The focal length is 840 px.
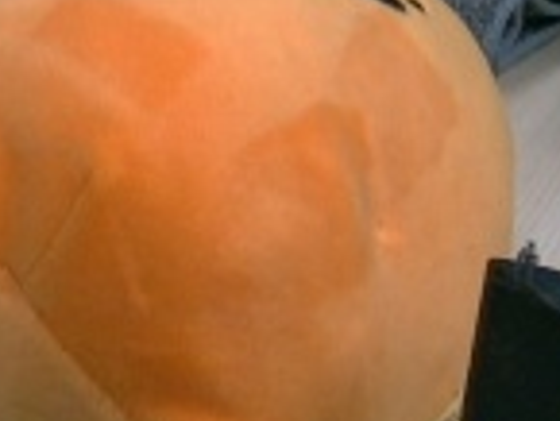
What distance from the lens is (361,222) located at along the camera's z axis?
5.41 inches

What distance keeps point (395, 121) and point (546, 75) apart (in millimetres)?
236

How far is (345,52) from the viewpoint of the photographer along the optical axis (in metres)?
0.14

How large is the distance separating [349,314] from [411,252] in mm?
18

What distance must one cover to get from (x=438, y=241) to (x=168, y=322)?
0.05 meters

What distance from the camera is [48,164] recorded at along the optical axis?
125 millimetres

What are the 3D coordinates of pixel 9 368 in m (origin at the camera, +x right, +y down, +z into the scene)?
(-0.045, 0.027, 0.135)

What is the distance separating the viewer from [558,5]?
1.189ft

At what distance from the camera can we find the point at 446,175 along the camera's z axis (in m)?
0.15

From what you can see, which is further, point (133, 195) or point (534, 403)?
point (133, 195)

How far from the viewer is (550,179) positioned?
31.6 cm

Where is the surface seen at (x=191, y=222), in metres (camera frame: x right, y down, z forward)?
(-0.013, 0.002, 0.122)

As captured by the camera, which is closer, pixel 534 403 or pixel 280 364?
pixel 534 403

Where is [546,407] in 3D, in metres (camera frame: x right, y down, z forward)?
(0.026, 0.020, 0.092)

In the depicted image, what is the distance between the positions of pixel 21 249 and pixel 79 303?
13 mm

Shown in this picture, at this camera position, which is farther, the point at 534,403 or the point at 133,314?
the point at 133,314

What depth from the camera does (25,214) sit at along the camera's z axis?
0.13m

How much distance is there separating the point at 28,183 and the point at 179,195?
2.5 cm

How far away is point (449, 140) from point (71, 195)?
0.218 ft

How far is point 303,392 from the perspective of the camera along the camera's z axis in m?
0.13

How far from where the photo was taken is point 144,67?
0.421 ft
